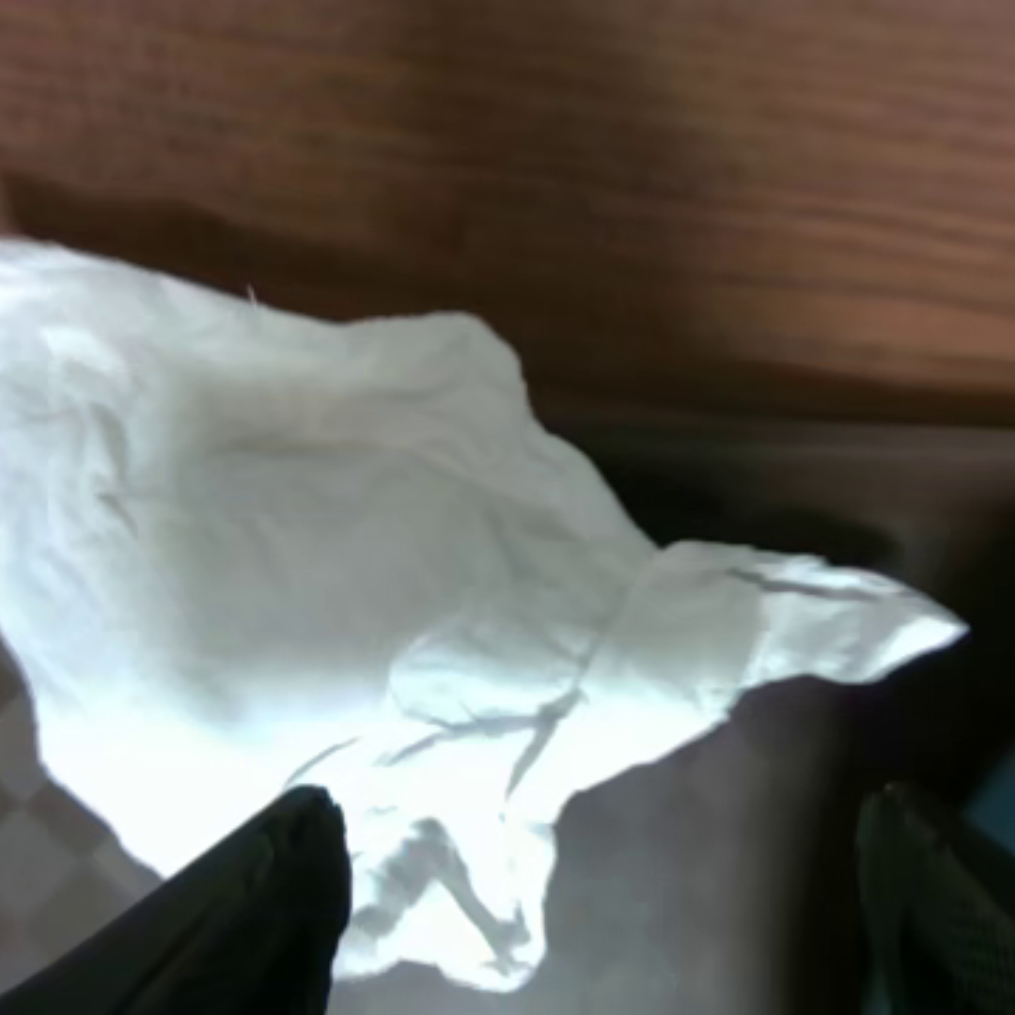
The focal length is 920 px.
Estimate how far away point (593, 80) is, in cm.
17.0
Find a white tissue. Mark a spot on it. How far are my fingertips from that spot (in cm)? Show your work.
Where the fingertips would meet: at (589, 833), depth ≈ 9.5 cm
White tissue: at (328, 590), depth ≈ 13.0 cm
Forward = object depth - fingertip depth = 13.0 - 9.5 = 3.5 cm
Right of the fingertips ≈ -3.7 cm
Down from the fingertips ≈ -2.2 cm
Distance = √(forward² + right² + down²) = √(3.5² + (-3.7)² + (-2.2)²) = 5.5 cm
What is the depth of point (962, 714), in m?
0.177
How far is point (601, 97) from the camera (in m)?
0.170
